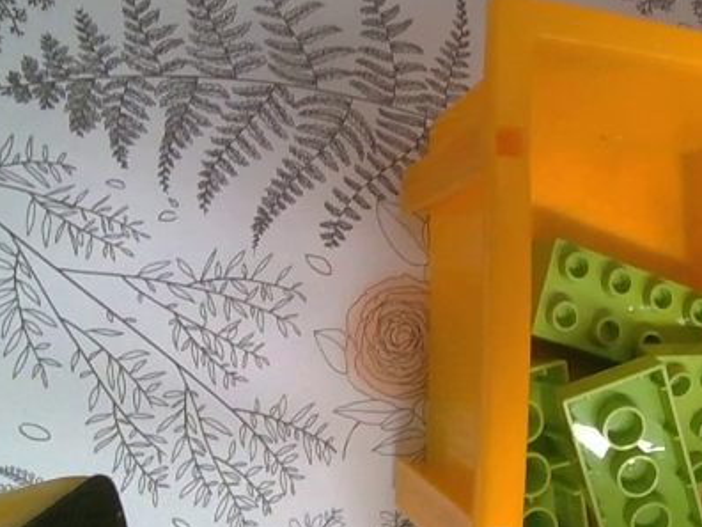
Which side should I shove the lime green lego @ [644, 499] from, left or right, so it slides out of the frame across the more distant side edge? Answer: Right.
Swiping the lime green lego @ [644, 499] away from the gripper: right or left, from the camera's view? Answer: Right.
